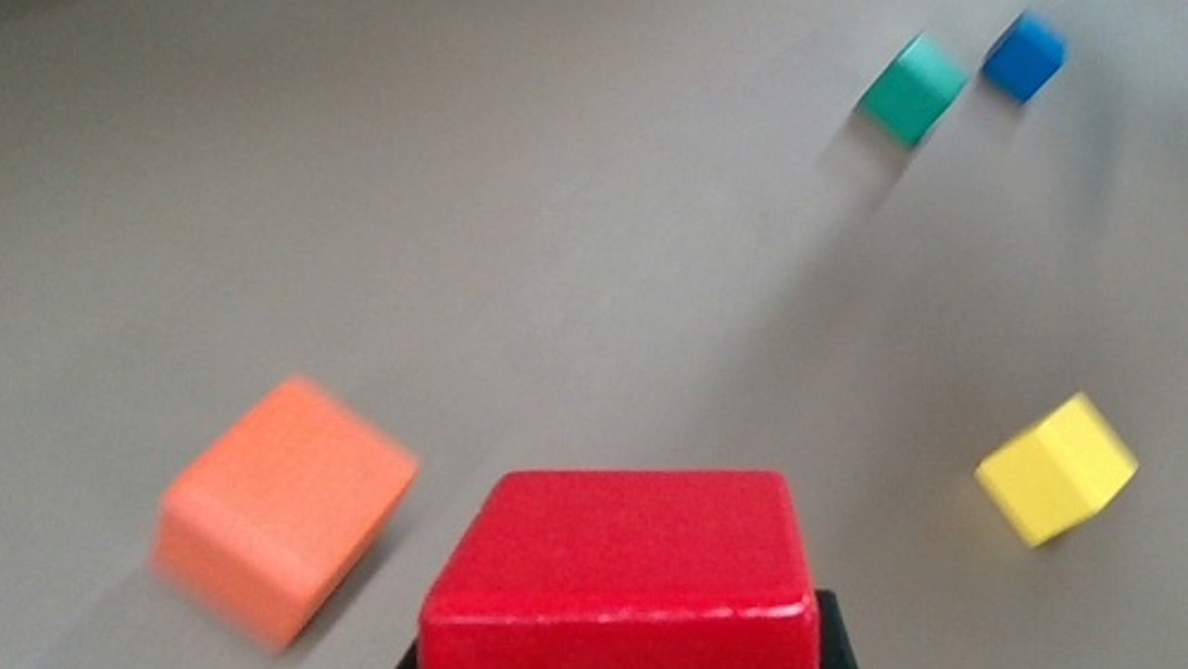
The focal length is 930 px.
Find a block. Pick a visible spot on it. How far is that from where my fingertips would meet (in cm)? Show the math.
Where the fingertips would meet: at (637, 637), depth ≈ 16.4 cm
Block: at (622, 622), depth ≈ 11.0 cm
Forward = object depth - fingertip depth = 11.0 - 16.4 = -5.4 cm
Right of the fingertips ≈ 0.2 cm
Down from the fingertips ≈ -2.2 cm
Straight-line distance = sqrt(forward^2 + right^2 + down^2) = sqrt((-5.4)^2 + 0.2^2 + (-2.2)^2) = 5.8 cm
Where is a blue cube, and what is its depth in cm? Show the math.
Pixel: (1029, 53)
Edges: (1003, 39), (1051, 77)
Size in pixels = sqrt((1051 - 1003)^2 + (77 - 39)^2) = 61 px
True size ≈ 5.2 cm
Depth = focal length * true size / size in pixels = 930 * 5.2 / 61 = 79.3 cm
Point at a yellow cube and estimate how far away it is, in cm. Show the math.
Pixel: (1060, 470)
Edges: (1005, 513), (1114, 431)
Size in pixels = sqrt((1114 - 1005)^2 + (513 - 431)^2) = 136 px
True size ≈ 7.0 cm
Depth = focal length * true size / size in pixels = 930 * 7.0 / 136 = 47.9 cm
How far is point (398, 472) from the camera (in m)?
0.285
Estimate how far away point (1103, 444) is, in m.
0.470
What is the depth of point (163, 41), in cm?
39.2
